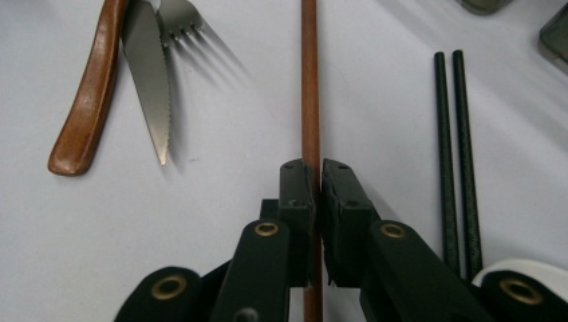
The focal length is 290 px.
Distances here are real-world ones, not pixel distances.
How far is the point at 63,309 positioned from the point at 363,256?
11.6 cm

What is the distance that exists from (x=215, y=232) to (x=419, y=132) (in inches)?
3.77

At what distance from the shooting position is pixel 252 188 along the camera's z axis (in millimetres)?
122

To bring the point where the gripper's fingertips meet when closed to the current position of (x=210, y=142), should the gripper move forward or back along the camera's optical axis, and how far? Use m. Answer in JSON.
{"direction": "forward", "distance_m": 0.018}

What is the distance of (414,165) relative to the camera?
0.120 m

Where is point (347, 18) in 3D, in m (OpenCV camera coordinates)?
(0.033, -0.074, 0.148)

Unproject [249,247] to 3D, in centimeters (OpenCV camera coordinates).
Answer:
(-0.7, 1.8, 6.3)

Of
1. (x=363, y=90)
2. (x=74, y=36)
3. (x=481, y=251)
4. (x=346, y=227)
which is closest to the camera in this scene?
(x=346, y=227)

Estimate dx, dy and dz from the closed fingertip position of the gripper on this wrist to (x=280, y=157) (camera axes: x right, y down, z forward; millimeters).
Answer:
(-10, -10, 13)

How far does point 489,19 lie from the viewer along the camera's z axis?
141 millimetres

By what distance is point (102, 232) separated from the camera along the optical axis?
12.0cm

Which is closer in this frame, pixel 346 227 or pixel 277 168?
pixel 346 227

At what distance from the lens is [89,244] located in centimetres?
11.9

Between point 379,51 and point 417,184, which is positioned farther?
point 379,51

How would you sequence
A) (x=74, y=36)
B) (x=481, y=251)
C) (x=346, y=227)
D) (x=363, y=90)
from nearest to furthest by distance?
(x=346, y=227) → (x=481, y=251) → (x=363, y=90) → (x=74, y=36)

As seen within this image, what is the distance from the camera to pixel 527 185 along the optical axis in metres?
0.114

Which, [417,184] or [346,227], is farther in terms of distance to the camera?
[417,184]

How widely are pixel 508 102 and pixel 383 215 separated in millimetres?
76

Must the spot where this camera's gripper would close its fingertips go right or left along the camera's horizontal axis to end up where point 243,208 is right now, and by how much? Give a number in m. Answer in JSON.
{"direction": "left", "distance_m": 0.025}

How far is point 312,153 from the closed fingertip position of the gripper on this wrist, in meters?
0.017

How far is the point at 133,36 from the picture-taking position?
14.6 cm

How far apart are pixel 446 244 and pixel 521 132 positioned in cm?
6.0

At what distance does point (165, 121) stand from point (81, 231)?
5.8cm

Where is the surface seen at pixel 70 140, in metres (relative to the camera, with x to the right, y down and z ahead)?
(-0.095, -0.010, 0.129)

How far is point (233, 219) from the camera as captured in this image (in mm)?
118

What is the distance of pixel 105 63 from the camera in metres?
0.139

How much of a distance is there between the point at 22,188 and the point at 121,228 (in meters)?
0.054
